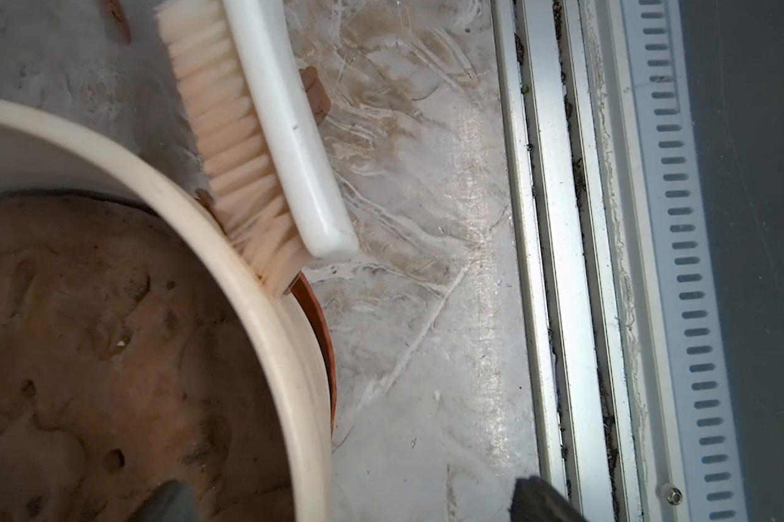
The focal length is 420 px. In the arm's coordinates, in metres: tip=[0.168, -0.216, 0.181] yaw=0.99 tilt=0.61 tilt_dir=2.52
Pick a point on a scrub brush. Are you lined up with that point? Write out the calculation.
Scrub brush: at (279, 209)
Going straight down, the gripper lands at: (349, 390)
Offset right in the image ≈ -0.018 m
Offset up in the image ≈ 0.064 m
Image right, in the arm's axes = (cos(yaw), sin(yaw)) = (cos(0.99), sin(0.99)) = (0.549, 0.836)
Image up, in the arm's axes = (-sin(yaw), cos(yaw)) = (-0.836, 0.549)
Move = offset right × image right + offset up × image up = -0.018 × (0.549, 0.836) + 0.064 × (-0.836, 0.549) = (-0.063, 0.020) m
Target = tip + move = (0.168, -0.216) + (-0.063, 0.020) = (0.105, -0.196) m
Distance to move = √((-0.063)² + 0.020²) = 0.066 m
Lined up (within 0.02 m)? 0.066 ≥ 0.02, so no
